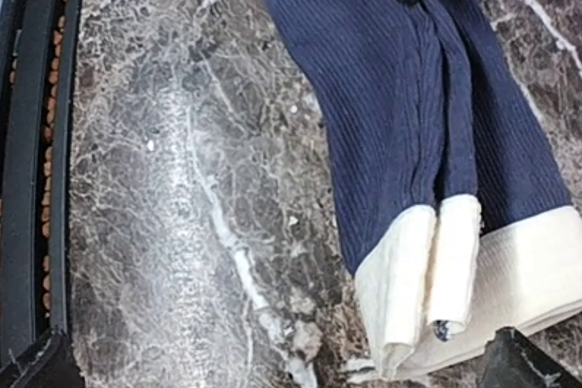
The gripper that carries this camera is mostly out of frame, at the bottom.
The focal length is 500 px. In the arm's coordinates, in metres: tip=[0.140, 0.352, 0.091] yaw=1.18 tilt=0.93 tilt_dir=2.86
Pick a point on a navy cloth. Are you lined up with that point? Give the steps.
Navy cloth: at (429, 116)
Where the gripper would land if it went straight down: (313, 379)
Error right in the image: about 0.041 m
Error up in the image: about 0.072 m
Image right, in the arm's axes = (cos(yaw), sin(yaw)) = (cos(1.18), sin(1.18)) = (0.381, 0.925)
Image up, in the arm's axes = (-sin(yaw), cos(yaw)) = (-0.925, 0.381)
Move = error right * image right + error up * image up = 0.041 * (0.381, 0.925) + 0.072 * (-0.925, 0.381) = (-0.051, 0.065) m
Goal = tip + move = (0.140, 0.352) + (-0.051, 0.065) = (0.089, 0.417) m
Distance to move = sqrt((-0.051)^2 + 0.065^2) = 0.083 m
Lined up (within 0.02 m)? 0.083 >= 0.02, so no
